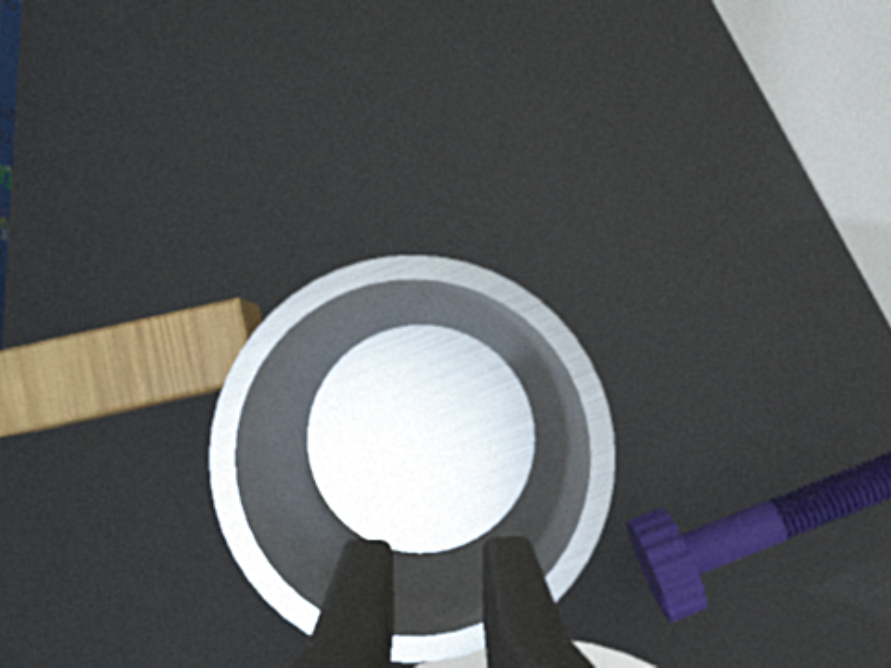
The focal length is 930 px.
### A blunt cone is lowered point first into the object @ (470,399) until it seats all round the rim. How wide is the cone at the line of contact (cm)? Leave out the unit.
6.6

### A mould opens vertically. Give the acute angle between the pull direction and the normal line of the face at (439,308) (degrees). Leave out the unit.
78

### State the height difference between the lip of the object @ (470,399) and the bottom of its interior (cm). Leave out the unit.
4.8

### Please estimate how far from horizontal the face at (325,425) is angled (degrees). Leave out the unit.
0

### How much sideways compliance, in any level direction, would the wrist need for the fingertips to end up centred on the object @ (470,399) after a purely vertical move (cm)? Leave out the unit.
2.0

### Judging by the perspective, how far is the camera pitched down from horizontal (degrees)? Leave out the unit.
88

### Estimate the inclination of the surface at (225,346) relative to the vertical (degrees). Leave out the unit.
90

